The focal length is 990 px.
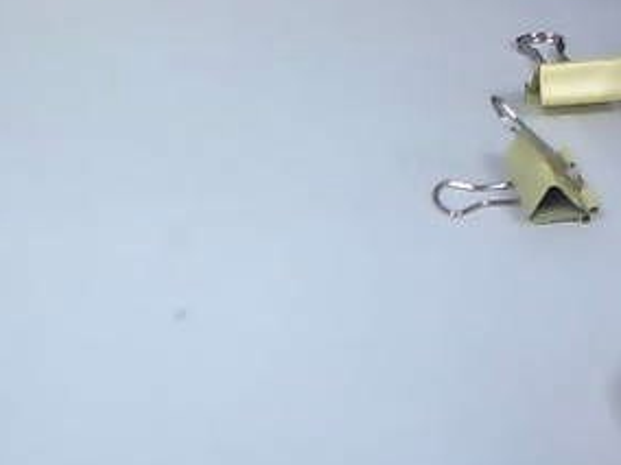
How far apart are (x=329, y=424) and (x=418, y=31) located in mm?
171

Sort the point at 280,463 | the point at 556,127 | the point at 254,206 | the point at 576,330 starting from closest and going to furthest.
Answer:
the point at 280,463, the point at 576,330, the point at 254,206, the point at 556,127

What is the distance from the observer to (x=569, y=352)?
0.222 m

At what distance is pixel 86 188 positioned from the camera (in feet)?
0.888

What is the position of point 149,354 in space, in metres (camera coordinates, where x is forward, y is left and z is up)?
(0.221, 0.036, -0.028)

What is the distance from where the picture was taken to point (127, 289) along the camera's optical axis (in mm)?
238

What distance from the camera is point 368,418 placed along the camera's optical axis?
8.17 inches

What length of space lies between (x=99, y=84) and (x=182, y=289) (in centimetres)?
10.5

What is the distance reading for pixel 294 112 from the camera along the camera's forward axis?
0.300 meters

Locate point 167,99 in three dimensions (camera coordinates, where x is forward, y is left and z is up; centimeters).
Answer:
(30.7, 4.4, 4.2)

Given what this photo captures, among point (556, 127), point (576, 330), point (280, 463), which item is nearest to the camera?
point (280, 463)

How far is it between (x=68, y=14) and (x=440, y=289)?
0.189m

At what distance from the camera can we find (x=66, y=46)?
334mm

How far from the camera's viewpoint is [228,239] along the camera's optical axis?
0.254 m

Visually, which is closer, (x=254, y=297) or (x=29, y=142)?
(x=254, y=297)

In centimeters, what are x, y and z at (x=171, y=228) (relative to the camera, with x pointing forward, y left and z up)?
(25.7, 3.6, 0.1)

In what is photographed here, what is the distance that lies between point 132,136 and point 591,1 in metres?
0.165

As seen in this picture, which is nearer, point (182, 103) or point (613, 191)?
point (613, 191)

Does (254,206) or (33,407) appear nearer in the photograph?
(33,407)

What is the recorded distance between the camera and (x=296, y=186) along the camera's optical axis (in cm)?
27.1

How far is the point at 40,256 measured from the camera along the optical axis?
248mm

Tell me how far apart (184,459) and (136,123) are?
12.8cm

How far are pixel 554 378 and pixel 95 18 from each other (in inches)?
8.40
